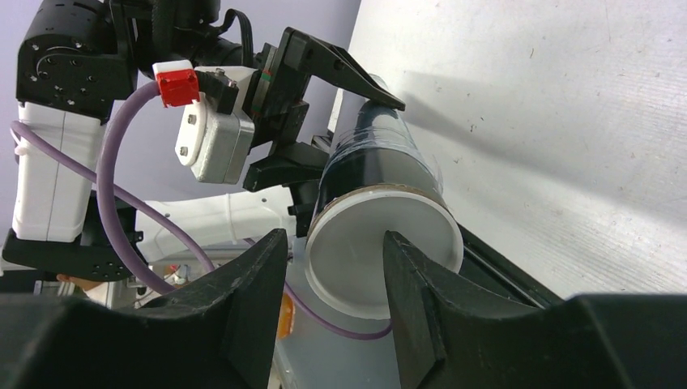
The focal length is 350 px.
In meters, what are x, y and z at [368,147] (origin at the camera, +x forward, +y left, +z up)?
(0.201, -0.016, 0.027)

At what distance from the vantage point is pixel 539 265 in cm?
32.8

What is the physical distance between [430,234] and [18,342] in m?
0.144

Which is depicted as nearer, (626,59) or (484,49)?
(626,59)

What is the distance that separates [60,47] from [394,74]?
1.411 ft

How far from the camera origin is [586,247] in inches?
11.56

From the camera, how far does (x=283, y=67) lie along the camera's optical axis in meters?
0.236

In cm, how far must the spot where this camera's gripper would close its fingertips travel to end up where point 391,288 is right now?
3.5

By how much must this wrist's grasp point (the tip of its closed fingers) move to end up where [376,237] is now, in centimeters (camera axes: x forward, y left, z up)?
(0.6, -1.9, -0.1)

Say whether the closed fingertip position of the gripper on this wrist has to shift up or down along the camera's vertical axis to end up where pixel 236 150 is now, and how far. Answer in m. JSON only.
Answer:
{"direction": "up", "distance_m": 0.043}

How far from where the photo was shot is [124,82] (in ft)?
0.856

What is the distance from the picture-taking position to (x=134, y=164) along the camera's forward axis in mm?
691

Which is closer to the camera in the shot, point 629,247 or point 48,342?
point 48,342

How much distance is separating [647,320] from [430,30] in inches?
20.56

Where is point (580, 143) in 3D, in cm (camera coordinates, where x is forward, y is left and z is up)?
(30.5, -21.0, 4.5)

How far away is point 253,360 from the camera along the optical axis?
9.2 centimetres

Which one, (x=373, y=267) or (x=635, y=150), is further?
(x=635, y=150)

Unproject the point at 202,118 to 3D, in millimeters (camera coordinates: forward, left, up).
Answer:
(189, 75, 41)

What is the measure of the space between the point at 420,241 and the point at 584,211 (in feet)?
0.726

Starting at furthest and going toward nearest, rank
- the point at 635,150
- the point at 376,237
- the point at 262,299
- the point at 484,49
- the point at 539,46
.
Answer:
the point at 484,49, the point at 539,46, the point at 635,150, the point at 376,237, the point at 262,299

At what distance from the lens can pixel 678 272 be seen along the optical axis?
0.796 feet

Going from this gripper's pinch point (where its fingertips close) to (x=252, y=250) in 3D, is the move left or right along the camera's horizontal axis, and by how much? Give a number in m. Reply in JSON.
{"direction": "left", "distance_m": 0.026}

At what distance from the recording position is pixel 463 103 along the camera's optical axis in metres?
0.425

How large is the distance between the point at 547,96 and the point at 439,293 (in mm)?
331

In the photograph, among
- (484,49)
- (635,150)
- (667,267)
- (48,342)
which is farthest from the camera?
(484,49)

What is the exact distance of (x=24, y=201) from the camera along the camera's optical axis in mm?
327

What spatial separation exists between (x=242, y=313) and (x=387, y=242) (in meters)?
0.068
